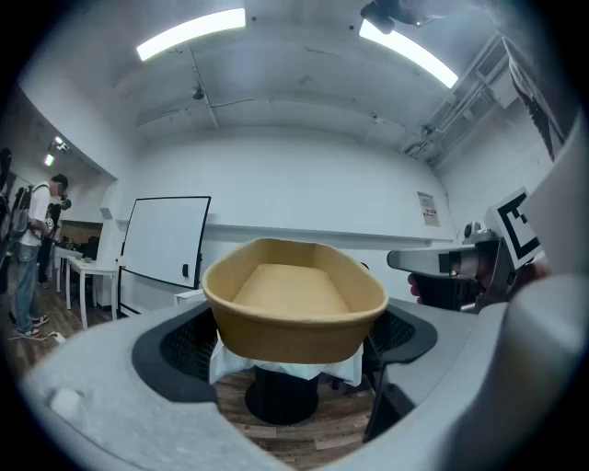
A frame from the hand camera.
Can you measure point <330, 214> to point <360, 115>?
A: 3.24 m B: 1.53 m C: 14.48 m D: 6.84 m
B
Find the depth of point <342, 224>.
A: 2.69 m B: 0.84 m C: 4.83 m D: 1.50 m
D
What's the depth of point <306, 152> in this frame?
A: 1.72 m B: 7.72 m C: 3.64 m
A
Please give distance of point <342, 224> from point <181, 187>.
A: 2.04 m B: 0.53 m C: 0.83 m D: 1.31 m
A
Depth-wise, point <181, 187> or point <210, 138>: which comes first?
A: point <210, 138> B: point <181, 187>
B
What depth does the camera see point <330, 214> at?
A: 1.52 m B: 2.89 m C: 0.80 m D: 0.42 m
A
